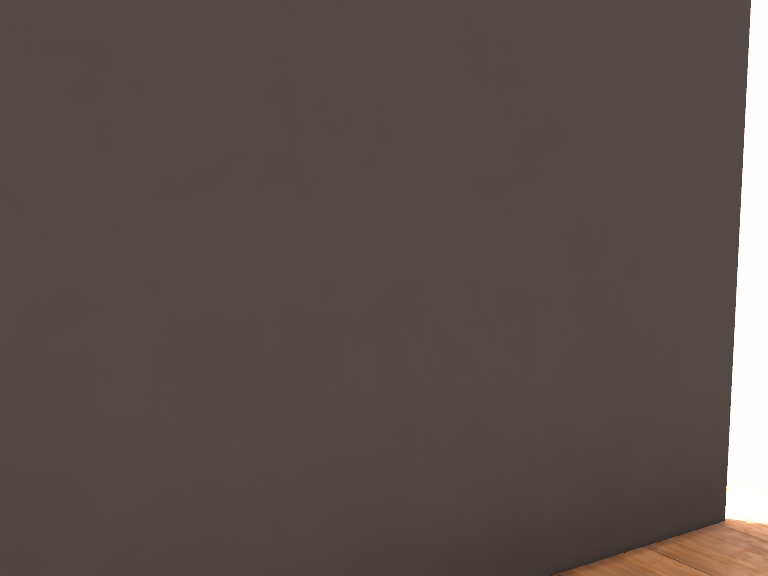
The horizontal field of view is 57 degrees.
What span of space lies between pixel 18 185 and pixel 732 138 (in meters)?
2.158

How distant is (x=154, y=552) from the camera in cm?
139.8

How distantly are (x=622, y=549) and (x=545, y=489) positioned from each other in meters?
0.420

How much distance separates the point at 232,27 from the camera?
1.424 metres

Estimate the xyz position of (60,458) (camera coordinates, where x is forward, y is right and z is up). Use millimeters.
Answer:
(1295, -594, -313)

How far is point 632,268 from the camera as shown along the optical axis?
212.9 centimetres

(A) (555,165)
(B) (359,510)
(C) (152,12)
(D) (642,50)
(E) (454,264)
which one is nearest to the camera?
(C) (152,12)

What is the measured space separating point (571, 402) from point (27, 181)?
4.891ft

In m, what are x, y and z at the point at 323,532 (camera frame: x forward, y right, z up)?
(1.603, -0.137, -0.555)

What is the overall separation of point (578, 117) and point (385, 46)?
64.7 cm

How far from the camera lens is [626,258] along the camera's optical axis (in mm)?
2111

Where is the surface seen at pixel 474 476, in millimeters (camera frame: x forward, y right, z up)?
(1837, 236, -491)

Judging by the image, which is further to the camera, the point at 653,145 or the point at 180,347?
the point at 653,145

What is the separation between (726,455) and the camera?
8.047 ft

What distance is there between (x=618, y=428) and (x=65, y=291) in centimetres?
160.1

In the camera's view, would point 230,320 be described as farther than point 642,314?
No

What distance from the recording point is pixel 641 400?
2.186m

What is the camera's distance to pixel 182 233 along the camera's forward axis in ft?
4.569

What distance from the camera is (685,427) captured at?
7.599ft

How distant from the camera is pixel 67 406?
1.297m

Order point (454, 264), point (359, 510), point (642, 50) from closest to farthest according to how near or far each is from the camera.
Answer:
1. point (359, 510)
2. point (454, 264)
3. point (642, 50)

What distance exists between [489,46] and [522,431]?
1.016m

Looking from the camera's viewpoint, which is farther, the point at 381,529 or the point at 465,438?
the point at 465,438
